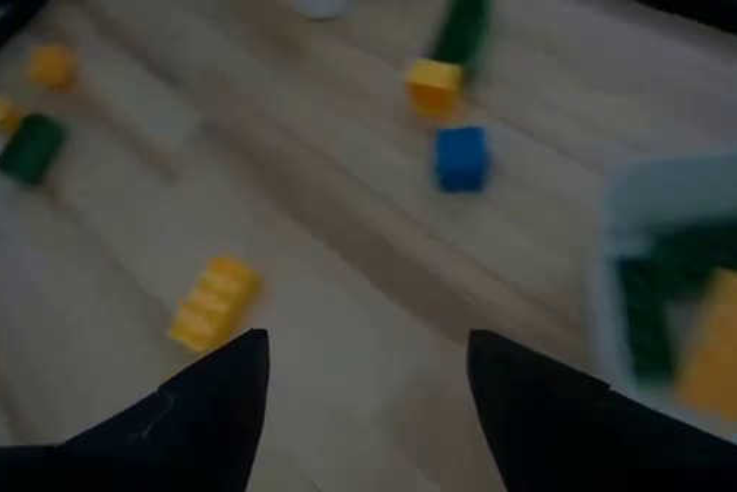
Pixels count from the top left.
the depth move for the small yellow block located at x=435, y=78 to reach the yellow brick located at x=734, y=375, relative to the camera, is closer
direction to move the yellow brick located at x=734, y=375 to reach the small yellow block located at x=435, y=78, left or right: left
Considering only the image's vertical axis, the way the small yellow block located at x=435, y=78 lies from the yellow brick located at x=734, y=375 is up.
